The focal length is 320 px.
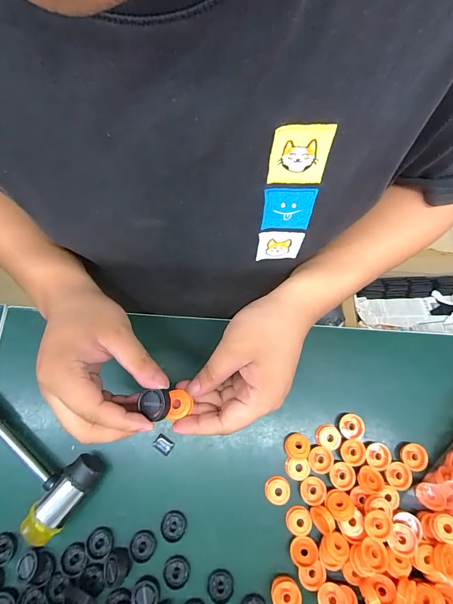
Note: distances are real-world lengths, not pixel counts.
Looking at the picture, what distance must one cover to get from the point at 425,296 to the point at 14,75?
3.643 ft

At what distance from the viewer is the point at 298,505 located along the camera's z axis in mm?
330

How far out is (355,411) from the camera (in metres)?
0.358

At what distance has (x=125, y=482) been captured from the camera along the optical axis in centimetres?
34.1

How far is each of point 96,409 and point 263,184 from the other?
18.9cm

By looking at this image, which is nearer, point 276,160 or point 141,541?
point 276,160

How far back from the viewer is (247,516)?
335mm

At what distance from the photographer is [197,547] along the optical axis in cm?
32.3

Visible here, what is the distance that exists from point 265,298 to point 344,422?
0.183m

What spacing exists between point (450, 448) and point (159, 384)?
311 millimetres

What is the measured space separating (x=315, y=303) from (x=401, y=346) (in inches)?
7.11

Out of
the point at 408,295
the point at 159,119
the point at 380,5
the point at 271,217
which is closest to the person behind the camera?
the point at 380,5

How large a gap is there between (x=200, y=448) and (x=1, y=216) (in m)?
0.303

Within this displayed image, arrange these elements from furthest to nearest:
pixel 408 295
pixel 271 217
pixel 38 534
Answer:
pixel 408 295
pixel 38 534
pixel 271 217

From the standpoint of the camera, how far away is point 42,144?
202 mm

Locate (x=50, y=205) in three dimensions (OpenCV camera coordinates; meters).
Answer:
(-0.133, -0.073, 0.244)

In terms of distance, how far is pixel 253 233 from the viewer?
256mm

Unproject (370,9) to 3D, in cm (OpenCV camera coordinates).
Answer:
(6.5, -13.2, 14.7)

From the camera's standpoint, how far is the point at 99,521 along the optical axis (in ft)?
1.083

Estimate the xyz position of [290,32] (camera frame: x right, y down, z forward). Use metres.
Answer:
(0.029, -0.124, 0.149)

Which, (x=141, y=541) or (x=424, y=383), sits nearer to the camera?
(x=141, y=541)

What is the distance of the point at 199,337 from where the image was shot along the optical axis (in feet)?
1.260

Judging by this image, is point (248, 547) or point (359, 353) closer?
point (248, 547)
